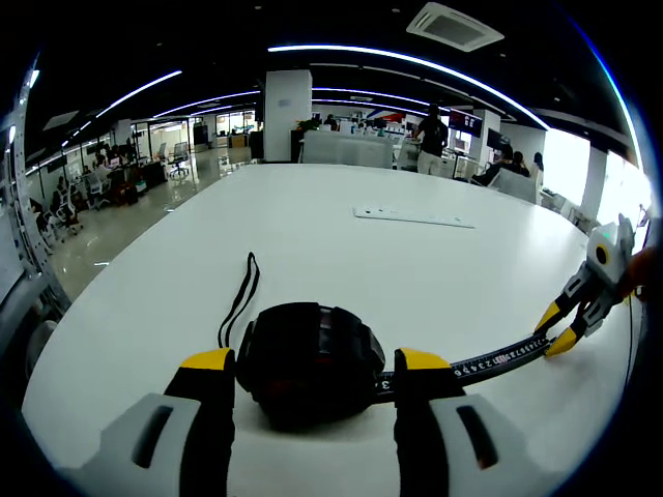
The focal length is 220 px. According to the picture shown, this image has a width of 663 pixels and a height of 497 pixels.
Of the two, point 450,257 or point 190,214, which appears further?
point 190,214

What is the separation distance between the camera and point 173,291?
22.5cm

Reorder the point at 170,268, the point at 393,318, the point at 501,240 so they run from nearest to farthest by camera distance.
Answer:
the point at 393,318, the point at 170,268, the point at 501,240

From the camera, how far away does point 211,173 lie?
383.0 cm

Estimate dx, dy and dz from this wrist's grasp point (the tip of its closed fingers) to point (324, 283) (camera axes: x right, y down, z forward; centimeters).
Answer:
(-0.4, -2.0, 14.4)

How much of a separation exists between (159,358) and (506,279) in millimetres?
479

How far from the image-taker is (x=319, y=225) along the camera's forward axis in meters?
0.392

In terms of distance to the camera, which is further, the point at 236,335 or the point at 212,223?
the point at 212,223

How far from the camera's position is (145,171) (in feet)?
10.517

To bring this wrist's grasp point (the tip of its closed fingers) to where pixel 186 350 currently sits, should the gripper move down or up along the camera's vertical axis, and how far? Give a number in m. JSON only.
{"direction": "down", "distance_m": 0.036}

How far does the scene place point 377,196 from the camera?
0.563m

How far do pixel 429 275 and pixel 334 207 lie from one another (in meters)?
0.266

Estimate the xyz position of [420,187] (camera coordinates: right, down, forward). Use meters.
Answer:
(0.332, -0.220, 0.691)

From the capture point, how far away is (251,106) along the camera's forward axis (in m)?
4.690

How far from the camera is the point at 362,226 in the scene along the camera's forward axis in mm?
396

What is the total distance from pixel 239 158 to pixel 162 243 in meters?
5.136

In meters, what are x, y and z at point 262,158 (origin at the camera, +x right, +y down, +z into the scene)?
(-1.535, -2.269, 4.919)

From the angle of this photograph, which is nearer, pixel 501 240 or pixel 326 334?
pixel 326 334

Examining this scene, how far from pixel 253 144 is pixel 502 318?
569.3 centimetres

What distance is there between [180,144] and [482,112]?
8258 millimetres

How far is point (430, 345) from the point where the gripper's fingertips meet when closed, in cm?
12.4

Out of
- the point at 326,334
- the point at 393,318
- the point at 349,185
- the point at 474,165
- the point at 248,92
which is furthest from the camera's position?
the point at 248,92

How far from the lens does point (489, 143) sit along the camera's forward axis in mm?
2717

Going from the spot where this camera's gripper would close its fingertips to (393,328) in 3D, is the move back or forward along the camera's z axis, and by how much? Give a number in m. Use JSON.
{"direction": "forward", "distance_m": 0.086}

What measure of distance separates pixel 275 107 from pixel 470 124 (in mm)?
4243

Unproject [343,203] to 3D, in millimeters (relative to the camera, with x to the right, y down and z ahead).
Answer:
(43, -109, 495)

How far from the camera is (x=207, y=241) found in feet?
1.079
